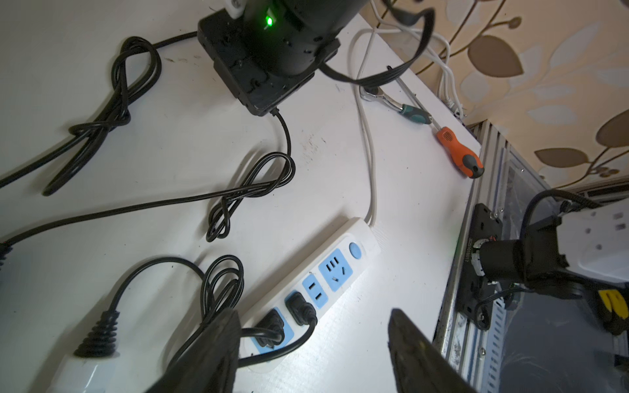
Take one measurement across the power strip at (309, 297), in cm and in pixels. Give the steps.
Real size: about 5.4 cm
Endpoints: (289, 274), (324, 313)
Size in pixels = sqrt((324 - 289)^2 + (313 - 274)^2) = 52 px
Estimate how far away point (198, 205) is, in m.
0.234
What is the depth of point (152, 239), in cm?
21.3
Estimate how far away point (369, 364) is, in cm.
27.2
